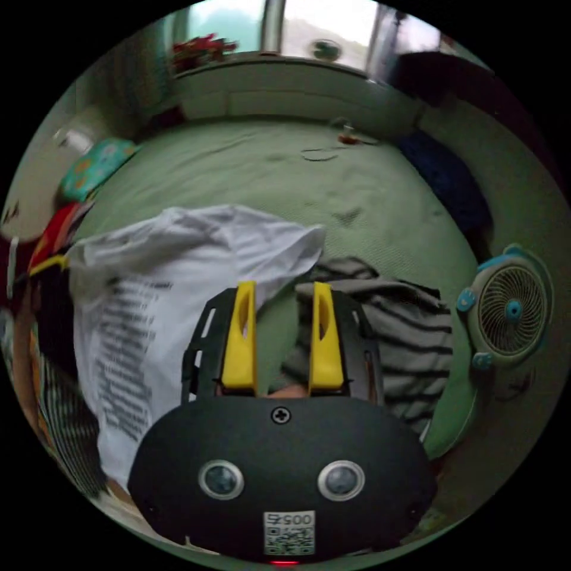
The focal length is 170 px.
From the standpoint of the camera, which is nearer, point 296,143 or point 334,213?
point 334,213

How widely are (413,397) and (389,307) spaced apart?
0.426 feet

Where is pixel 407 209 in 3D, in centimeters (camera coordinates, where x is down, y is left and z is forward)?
(-26.7, -40.5, 43.3)

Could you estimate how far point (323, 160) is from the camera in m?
0.500

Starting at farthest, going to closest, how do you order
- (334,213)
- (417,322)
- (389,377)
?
(334,213) > (417,322) > (389,377)

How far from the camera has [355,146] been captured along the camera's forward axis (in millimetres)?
601

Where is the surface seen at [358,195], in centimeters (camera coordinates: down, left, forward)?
(-28.0, -21.4, 42.7)

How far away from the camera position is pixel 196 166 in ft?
1.479

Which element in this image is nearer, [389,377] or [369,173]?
[389,377]

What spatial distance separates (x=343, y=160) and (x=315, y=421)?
2.472 ft

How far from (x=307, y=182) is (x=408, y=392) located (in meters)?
0.534

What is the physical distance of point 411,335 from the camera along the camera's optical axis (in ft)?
0.596

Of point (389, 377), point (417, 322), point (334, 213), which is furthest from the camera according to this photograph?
point (334, 213)

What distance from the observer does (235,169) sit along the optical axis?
1.453ft

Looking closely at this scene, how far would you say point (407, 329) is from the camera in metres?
0.183

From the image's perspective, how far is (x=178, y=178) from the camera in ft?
1.371

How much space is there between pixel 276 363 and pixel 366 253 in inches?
11.56

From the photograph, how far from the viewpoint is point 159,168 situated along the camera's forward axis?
45.1cm

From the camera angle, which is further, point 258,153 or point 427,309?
point 258,153

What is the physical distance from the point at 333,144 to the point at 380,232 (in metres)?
0.573

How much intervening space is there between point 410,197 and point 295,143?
526 mm

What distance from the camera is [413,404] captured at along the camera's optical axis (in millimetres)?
152

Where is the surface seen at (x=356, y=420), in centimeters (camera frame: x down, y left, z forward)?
(4.3, -2.3, 4.1)
